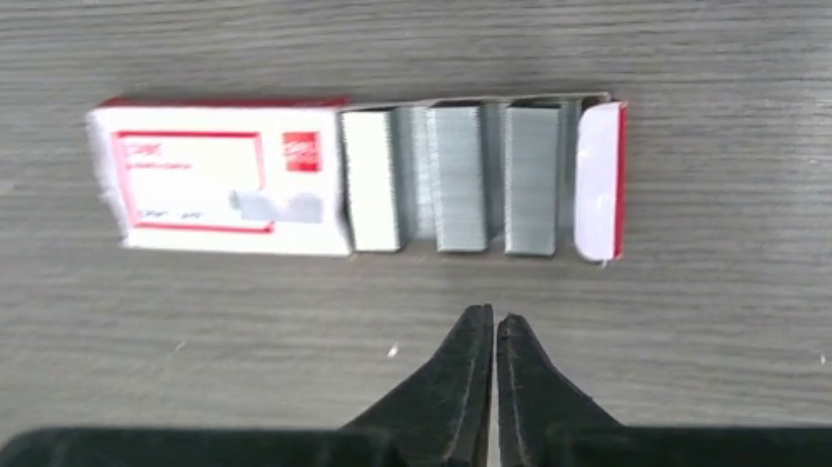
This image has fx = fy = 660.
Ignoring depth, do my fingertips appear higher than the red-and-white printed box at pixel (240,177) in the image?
No
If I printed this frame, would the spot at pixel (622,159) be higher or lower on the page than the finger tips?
Higher
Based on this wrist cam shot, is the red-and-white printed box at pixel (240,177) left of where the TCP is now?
Yes
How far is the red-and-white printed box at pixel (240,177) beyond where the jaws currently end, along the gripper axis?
0.037 m
